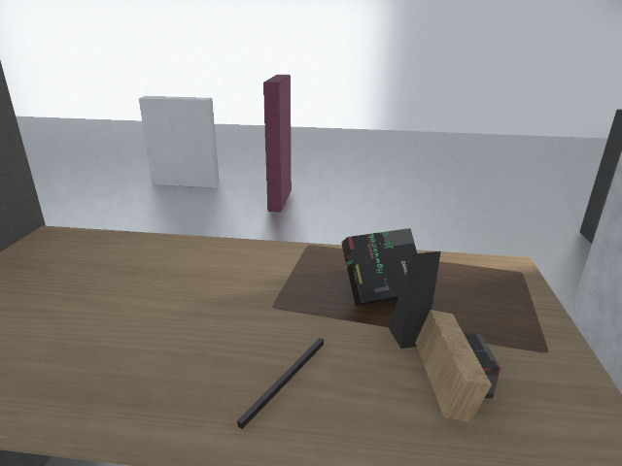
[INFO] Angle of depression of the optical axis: 26 deg
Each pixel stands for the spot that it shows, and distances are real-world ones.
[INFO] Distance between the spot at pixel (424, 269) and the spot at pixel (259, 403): 32.6 centimeters
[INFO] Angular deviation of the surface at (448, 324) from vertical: 76 deg
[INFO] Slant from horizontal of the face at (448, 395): 76 deg
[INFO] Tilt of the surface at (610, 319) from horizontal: 90 deg
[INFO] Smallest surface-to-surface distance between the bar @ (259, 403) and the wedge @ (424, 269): 12.9 centimeters
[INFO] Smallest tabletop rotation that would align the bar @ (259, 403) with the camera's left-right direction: 57 deg
